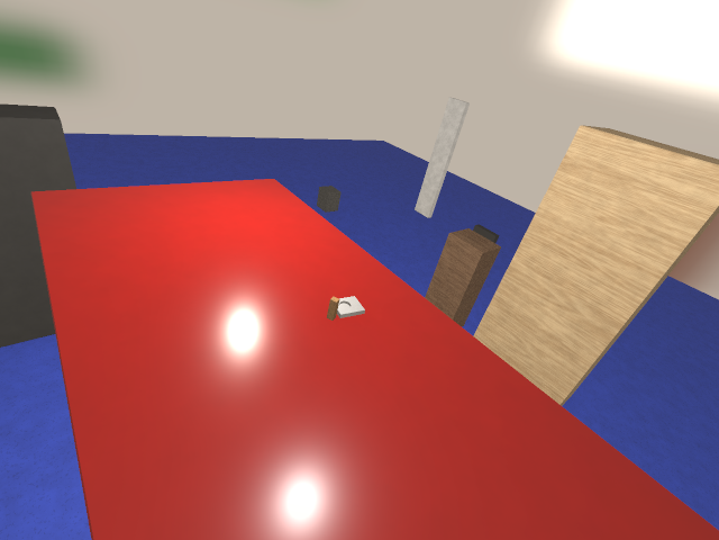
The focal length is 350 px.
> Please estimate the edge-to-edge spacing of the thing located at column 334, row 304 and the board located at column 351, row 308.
approximately 8 mm
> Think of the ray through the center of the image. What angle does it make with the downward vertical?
approximately 58°
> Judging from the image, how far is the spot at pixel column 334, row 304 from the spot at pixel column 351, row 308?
approximately 64 mm
